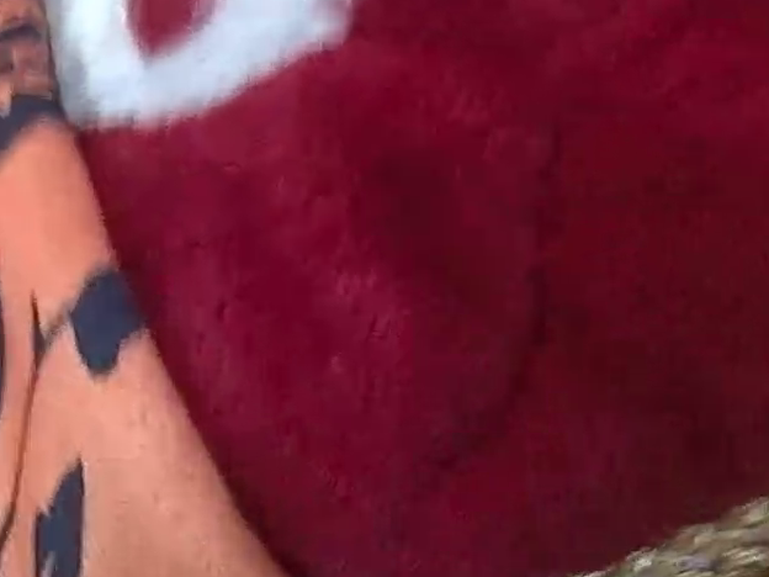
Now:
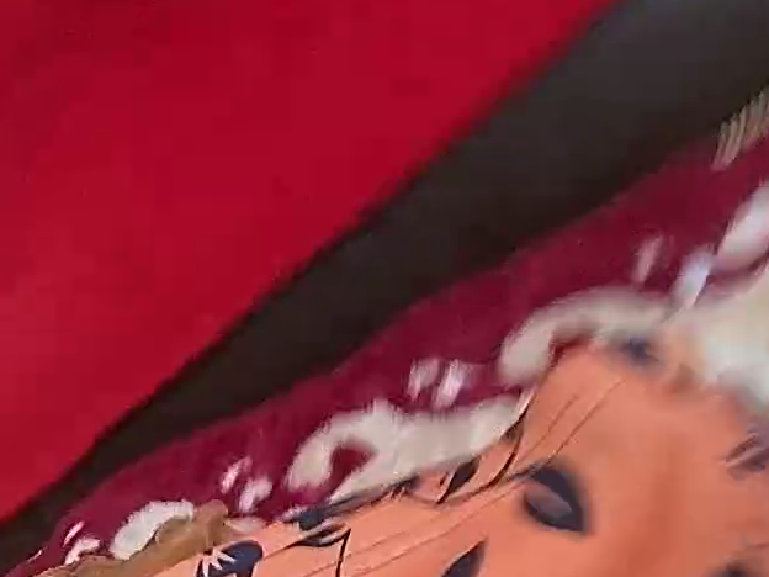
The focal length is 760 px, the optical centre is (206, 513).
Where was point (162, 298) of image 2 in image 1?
out of view
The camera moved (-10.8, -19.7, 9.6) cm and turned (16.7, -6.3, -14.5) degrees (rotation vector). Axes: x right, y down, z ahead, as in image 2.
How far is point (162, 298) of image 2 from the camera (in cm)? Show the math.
Same point in image 1: out of view, so can't triangulate
Depth ~ 42.2 cm
